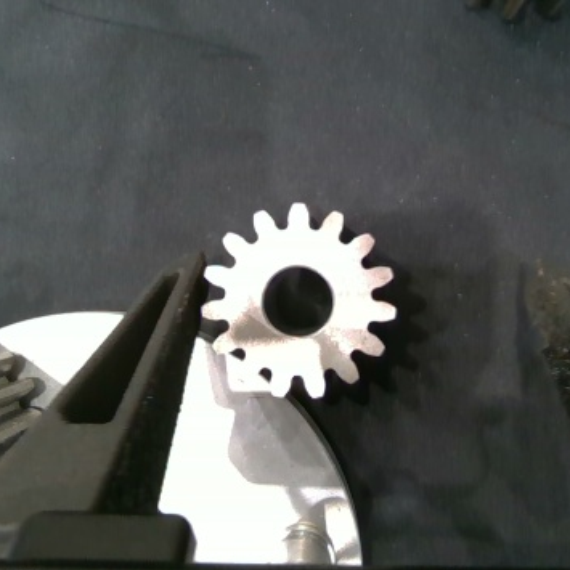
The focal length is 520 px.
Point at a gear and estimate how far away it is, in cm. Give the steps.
Position in the image: (297, 354)
Edges: (223, 241), (376, 355)
Apparent size = √((376 − 223)² + (355 − 241)²) = 191 px
Actual size ≈ 4.0 cm
Distance from the camera = focal length × actual size ÷ apparent size = 520 × 4.0 ÷ 191 = 10.9 cm
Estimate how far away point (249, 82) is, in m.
0.135
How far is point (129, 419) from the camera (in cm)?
7.7
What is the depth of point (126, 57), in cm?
13.5
